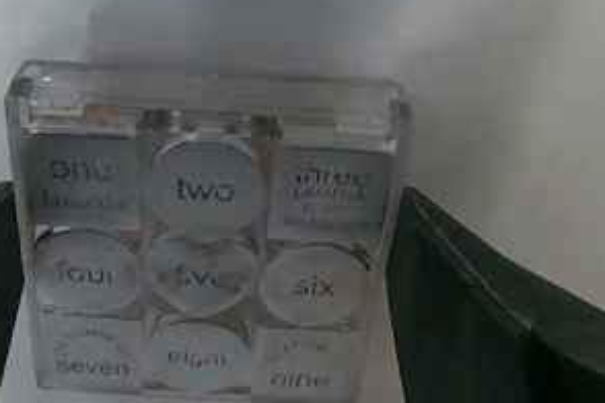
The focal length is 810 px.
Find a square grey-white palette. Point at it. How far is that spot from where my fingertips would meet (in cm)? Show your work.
Where the fingertips would meet: at (204, 204), depth ~ 14.9 cm
Square grey-white palette: at (208, 251), depth ~ 13.6 cm
Forward = object depth - fingertip depth = 13.6 - 14.9 = -1.3 cm
Right of the fingertips ~ 0.1 cm
Down from the fingertips ~ 0.6 cm
Total distance = sqrt(forward**2 + right**2 + down**2) = sqrt((-1.3)**2 + 0.1**2 + 0.6**2) = 1.4 cm
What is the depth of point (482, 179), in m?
0.14
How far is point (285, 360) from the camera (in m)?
0.15
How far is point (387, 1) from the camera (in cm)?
13.2
